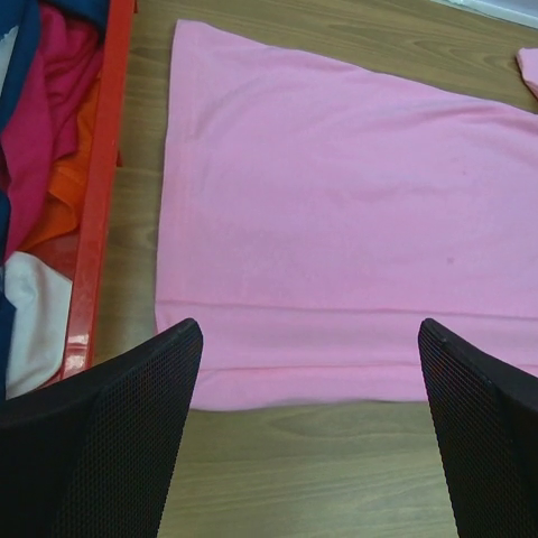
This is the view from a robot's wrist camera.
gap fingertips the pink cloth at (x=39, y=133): 257 mm.
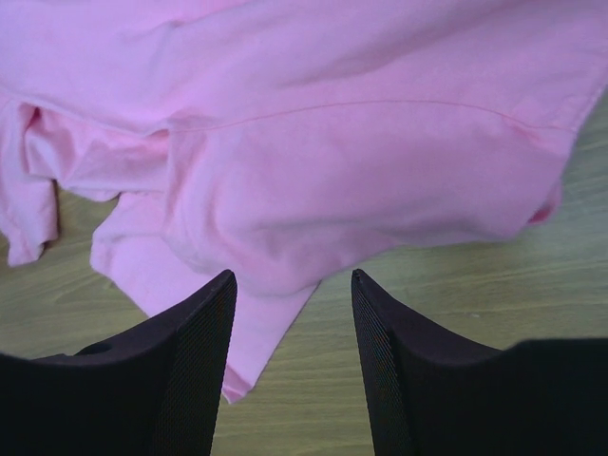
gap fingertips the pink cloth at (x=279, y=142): 84 mm.
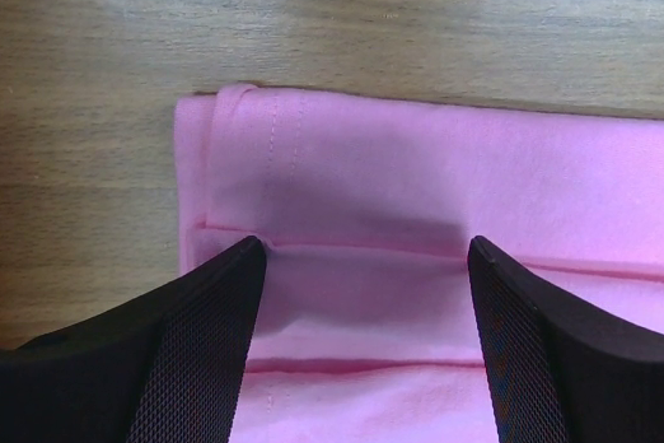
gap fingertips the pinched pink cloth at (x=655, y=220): 95 mm.
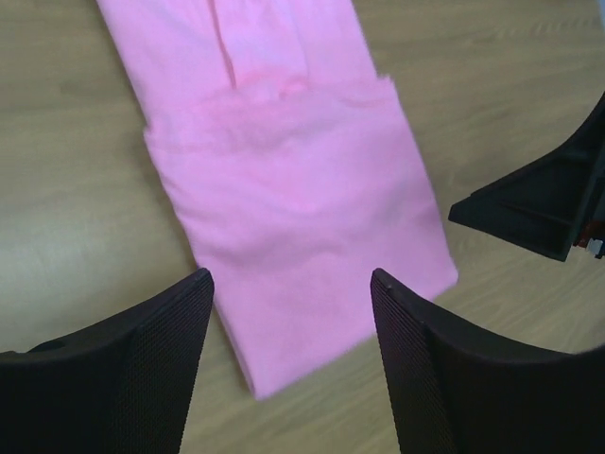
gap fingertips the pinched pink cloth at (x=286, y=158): 161 mm.
